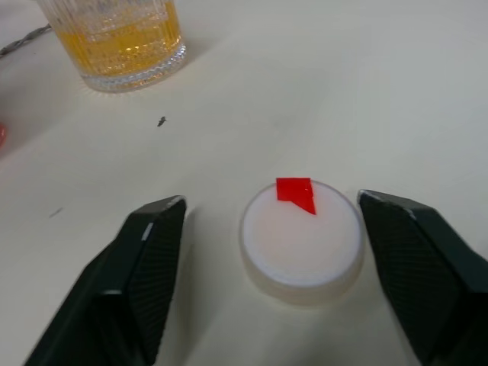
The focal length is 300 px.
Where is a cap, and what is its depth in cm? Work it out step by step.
Pixel: (301, 237)
Edges: (302, 178), (302, 305)
Apparent size = 305 - 178 = 127 px
Real size ≈ 3.9 cm
Depth = focal length * real size / apparent size = 300 * 3.9 / 127 = 9.2 cm
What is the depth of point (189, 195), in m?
0.112
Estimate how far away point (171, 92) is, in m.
0.163
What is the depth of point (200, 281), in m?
0.091
